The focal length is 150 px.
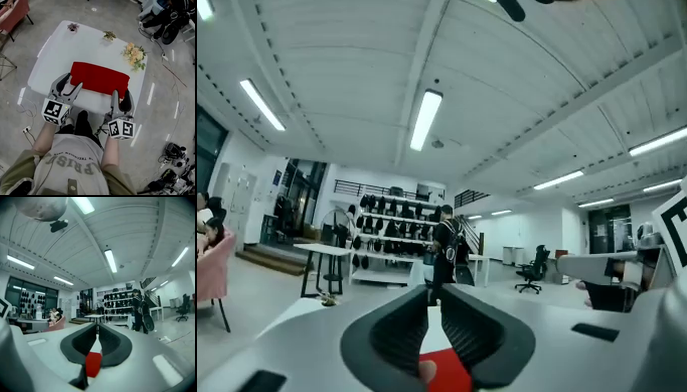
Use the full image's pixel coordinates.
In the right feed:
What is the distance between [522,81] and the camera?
4.881ft

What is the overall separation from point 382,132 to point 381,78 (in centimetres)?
113.9

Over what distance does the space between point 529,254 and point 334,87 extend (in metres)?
6.708

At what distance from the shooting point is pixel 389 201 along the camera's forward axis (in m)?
3.022

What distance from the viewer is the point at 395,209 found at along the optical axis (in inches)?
120.18

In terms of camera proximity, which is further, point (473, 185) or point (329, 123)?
point (473, 185)

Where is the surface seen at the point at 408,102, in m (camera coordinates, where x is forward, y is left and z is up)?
(1.759, 0.410, 1.200)

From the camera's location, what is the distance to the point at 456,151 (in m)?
3.117

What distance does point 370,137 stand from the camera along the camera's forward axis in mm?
2766

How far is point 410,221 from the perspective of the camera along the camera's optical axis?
305.8 cm

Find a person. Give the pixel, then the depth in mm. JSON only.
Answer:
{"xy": [444, 244], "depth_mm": 1811}

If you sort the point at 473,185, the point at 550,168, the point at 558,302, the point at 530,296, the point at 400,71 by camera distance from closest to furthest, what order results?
the point at 400,71
the point at 558,302
the point at 530,296
the point at 550,168
the point at 473,185

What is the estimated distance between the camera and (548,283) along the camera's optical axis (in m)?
3.456

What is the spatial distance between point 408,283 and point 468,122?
297.8 cm

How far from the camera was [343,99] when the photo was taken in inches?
72.06

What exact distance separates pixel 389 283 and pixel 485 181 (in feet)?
12.013

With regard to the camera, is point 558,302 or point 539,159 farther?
point 539,159

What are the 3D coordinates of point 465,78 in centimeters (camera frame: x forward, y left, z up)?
(157.5, -28.3, 140.8)
